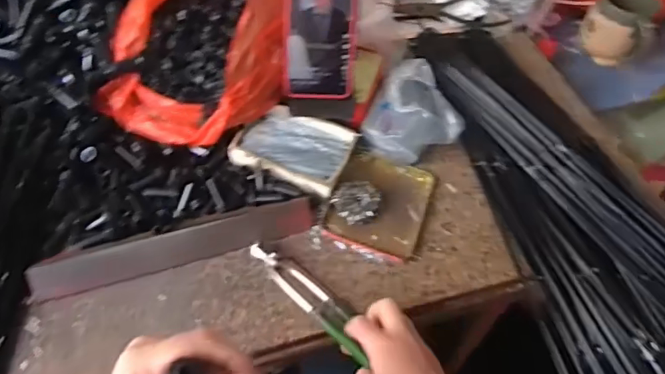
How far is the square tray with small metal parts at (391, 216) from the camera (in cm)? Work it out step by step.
Edge pixels: (327, 205), (422, 235)
True span ~ 11.0 cm
Span in the image = sqrt((422 - 327)**2 + (235 - 205)**2) = 100 px
Focal length ~ 530 px
Depth = focal length * true span / span in the image = 530 * 11.0 / 100 = 58.3 cm
